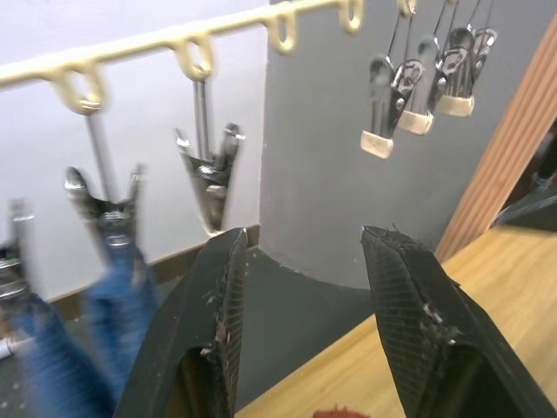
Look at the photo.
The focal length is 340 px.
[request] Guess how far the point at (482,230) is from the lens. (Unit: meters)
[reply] 0.432
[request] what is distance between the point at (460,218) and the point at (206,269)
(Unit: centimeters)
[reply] 45.4
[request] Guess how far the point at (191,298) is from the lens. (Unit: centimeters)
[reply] 6.6
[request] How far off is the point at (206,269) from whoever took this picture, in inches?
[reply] 2.9
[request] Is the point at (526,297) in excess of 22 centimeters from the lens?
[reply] yep
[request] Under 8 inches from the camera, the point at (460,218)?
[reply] nope
